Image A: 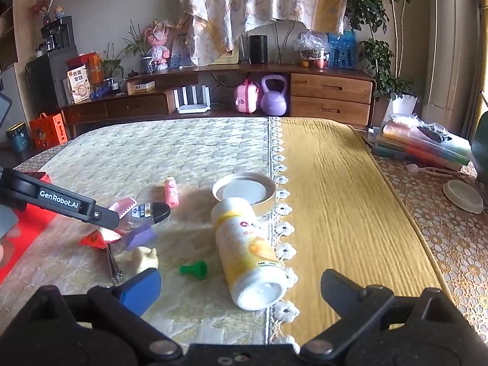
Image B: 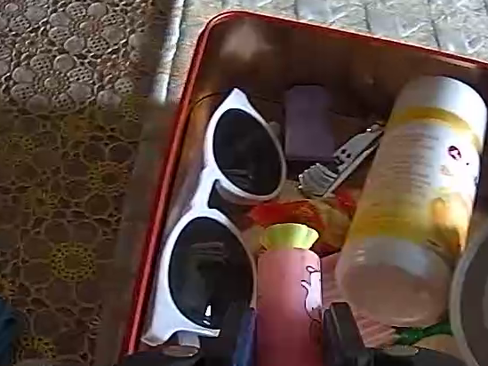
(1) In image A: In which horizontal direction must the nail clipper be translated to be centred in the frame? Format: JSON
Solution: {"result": "right"}
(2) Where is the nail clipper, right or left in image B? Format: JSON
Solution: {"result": "right"}
